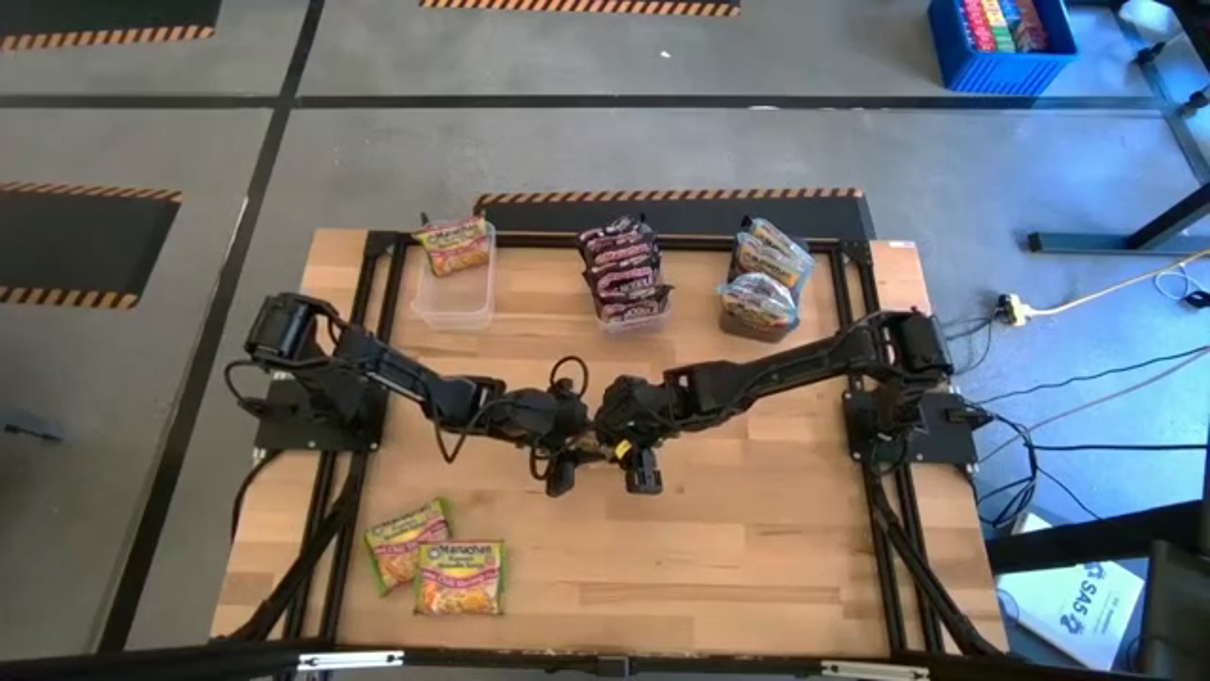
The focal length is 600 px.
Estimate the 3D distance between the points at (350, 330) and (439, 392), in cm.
14.7
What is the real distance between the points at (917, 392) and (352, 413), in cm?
81.7
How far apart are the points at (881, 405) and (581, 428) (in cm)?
45.7
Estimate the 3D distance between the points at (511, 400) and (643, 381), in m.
0.239
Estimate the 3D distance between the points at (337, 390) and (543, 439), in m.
0.311
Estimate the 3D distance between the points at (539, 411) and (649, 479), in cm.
19.1
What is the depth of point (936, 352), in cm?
68.0
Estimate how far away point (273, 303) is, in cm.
68.6
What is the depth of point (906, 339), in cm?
69.8
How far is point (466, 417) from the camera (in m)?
0.825
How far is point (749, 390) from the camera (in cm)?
73.9
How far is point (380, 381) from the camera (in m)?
0.744
